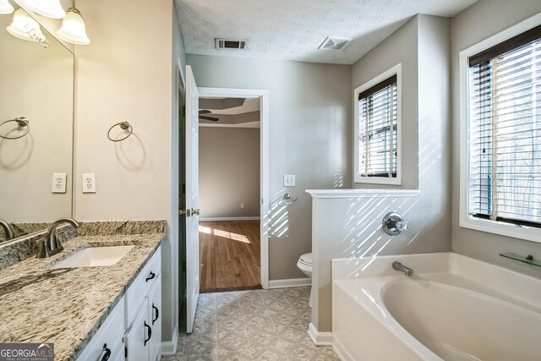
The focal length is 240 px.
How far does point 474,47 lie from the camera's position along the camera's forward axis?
5.75ft

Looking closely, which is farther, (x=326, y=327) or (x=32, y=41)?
(x=326, y=327)

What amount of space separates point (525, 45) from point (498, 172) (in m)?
0.79

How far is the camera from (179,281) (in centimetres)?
220

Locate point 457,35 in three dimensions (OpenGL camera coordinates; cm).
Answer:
(146, 113, -190)

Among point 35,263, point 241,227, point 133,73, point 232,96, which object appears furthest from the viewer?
point 241,227

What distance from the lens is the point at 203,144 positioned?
21.2ft

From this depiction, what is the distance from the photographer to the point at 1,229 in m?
1.06

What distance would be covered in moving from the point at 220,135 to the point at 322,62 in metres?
4.29

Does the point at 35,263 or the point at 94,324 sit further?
the point at 35,263

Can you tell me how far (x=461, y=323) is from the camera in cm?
154

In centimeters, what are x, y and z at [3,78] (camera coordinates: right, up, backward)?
(-117, 45, -107)

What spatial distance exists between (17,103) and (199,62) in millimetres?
1713

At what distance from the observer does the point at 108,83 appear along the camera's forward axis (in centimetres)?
159

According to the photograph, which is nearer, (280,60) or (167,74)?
(167,74)

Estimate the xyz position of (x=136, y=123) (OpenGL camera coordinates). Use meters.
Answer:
(-0.89, 0.38, -1.62)

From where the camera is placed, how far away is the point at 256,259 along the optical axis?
11.6ft

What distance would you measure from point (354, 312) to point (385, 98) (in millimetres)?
1907

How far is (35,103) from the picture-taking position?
4.13ft

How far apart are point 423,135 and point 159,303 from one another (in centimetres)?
222

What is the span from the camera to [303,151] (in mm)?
2742

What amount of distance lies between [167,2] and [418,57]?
1.89 m

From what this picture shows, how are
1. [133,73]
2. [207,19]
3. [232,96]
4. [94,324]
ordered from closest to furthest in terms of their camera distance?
[94,324]
[133,73]
[207,19]
[232,96]
